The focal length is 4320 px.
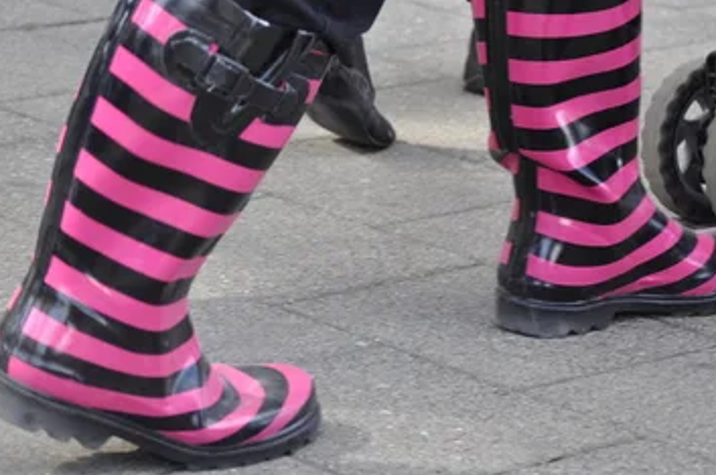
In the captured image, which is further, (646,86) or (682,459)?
(646,86)

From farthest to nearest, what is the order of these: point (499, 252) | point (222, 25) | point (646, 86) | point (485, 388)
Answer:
point (646, 86) > point (499, 252) > point (485, 388) > point (222, 25)

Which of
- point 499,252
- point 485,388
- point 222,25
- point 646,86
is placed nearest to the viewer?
point 222,25

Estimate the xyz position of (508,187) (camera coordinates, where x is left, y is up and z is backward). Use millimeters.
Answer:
(-262, 87, -7546)

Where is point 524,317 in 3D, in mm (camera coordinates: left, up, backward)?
(-236, -113, -6122)

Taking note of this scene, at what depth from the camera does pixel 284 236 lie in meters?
6.85

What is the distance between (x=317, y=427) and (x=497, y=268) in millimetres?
1040

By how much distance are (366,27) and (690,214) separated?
2403mm

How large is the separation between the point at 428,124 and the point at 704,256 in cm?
192

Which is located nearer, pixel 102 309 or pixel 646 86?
pixel 102 309

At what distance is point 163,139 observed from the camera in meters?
4.74

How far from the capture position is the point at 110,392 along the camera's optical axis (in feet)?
16.3

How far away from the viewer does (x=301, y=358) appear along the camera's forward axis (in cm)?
584

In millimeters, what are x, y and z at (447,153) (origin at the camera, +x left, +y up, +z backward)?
(-163, 154, -7900)

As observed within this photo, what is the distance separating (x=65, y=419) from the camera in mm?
4939

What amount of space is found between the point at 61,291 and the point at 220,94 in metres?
0.34

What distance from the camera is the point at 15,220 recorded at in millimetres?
6817

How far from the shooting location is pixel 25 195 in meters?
7.05

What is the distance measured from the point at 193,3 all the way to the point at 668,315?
181 centimetres

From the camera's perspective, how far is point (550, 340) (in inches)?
241

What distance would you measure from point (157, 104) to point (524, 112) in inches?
56.2

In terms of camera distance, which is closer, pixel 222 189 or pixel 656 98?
pixel 222 189

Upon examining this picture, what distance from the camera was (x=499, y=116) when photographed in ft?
20.2
